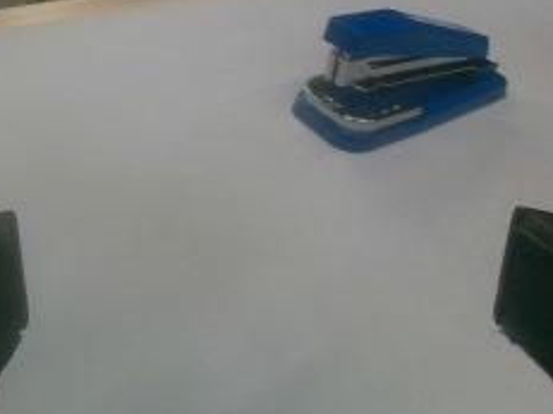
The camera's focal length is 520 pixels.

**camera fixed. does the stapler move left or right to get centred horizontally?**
left

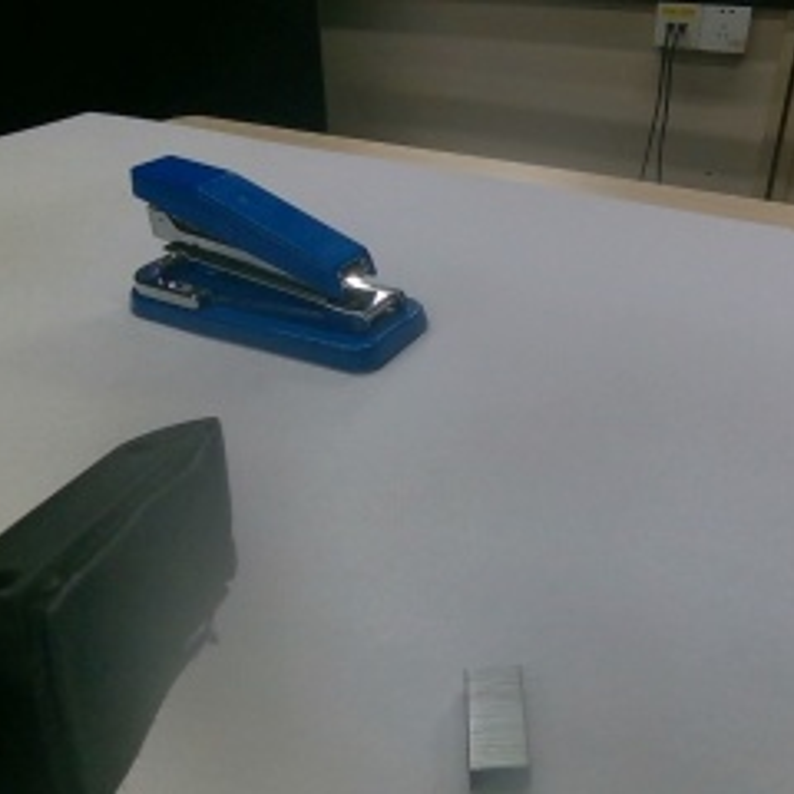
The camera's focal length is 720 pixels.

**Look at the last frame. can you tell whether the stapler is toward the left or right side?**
left

